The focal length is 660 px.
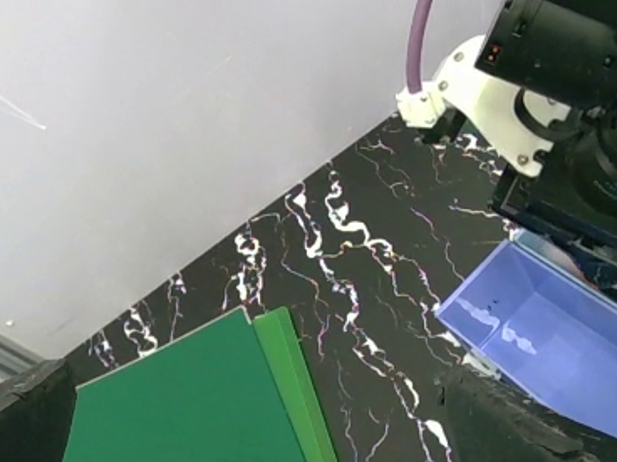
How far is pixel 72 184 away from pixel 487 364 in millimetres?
418

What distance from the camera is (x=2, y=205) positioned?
61.9cm

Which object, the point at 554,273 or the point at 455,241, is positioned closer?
the point at 554,273

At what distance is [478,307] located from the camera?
485mm

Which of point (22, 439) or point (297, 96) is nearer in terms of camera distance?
point (22, 439)

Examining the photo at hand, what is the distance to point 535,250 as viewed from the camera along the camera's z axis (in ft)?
1.591

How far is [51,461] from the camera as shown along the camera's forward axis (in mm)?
128

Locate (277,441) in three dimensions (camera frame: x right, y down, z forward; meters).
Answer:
(-0.026, 0.179, 0.540)

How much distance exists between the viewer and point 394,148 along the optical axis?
0.698 meters

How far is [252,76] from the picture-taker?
64.0 centimetres

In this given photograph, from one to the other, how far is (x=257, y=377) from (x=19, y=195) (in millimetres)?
289

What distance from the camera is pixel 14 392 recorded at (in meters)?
0.115

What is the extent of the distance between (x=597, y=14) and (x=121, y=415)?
51.6 centimetres

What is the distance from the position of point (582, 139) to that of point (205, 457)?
0.391m

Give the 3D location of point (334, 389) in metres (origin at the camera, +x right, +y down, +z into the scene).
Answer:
(0.022, 0.138, 0.560)

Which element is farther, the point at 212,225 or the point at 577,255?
the point at 212,225

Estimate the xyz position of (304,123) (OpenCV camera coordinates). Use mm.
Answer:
(-5, -111, 698)

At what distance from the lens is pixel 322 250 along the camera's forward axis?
26.10 inches

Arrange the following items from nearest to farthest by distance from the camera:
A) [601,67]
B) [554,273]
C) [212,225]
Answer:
[601,67]
[554,273]
[212,225]

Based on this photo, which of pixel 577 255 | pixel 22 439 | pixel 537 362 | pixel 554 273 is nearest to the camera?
pixel 22 439

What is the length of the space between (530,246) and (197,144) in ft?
1.120

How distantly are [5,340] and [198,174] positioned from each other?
29.3 centimetres

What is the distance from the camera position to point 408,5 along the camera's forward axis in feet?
2.158
